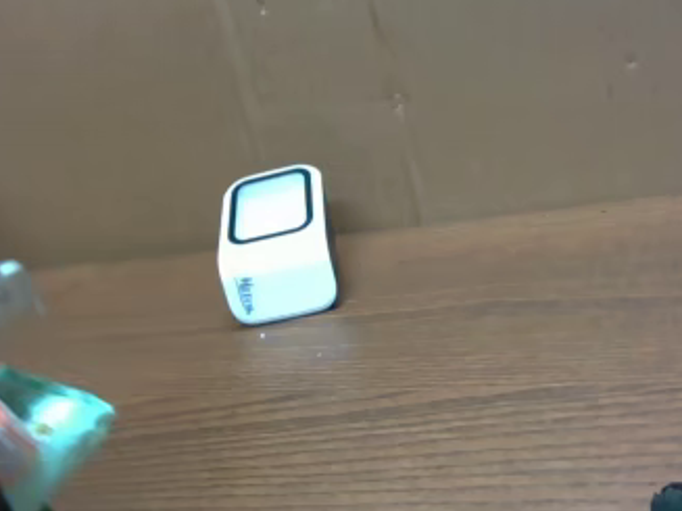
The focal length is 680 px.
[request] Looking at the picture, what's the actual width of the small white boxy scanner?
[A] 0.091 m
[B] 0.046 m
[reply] [A] 0.091 m
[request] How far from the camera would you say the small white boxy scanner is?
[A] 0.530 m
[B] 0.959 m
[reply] [A] 0.530 m
